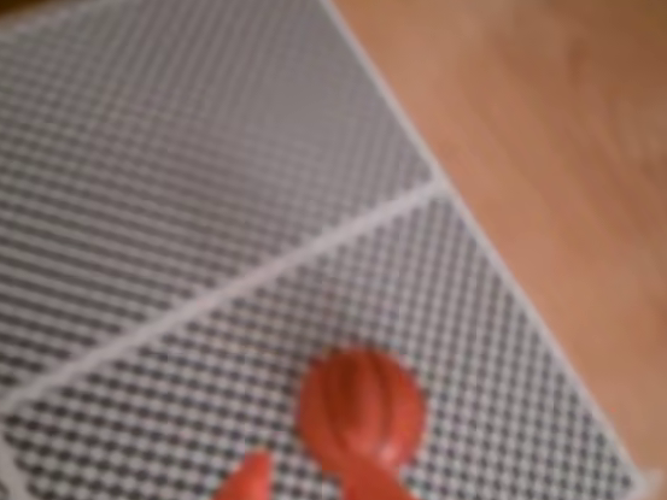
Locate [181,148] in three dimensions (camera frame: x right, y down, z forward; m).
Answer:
(-0.085, -0.057, 0.235)

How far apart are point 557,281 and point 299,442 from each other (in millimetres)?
183

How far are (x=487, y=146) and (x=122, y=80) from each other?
0.736 feet

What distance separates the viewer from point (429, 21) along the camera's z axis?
0.292 metres

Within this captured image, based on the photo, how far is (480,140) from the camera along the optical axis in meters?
0.279

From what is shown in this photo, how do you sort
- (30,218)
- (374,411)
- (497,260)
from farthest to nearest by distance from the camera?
(497,260) > (30,218) > (374,411)

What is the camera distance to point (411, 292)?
0.793ft

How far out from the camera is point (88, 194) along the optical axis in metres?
0.217

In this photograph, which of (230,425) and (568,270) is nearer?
(230,425)

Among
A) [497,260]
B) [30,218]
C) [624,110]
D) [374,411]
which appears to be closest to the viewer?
[374,411]

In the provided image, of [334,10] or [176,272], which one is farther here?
[334,10]

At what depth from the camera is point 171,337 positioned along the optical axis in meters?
0.212

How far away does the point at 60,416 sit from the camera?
19.0 centimetres

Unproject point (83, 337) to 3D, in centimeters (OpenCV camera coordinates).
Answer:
(-12.4, 4.4, 20.4)

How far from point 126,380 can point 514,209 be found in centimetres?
24.5

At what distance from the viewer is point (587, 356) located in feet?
0.843

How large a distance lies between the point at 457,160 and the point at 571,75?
0.113 metres

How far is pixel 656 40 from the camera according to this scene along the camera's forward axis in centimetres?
32.7

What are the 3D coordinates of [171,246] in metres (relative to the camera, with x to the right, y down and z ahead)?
(-0.087, -0.002, 0.222)

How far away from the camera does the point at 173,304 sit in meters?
0.216

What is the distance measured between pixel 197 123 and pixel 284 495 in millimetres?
205

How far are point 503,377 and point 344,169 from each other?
0.151 metres
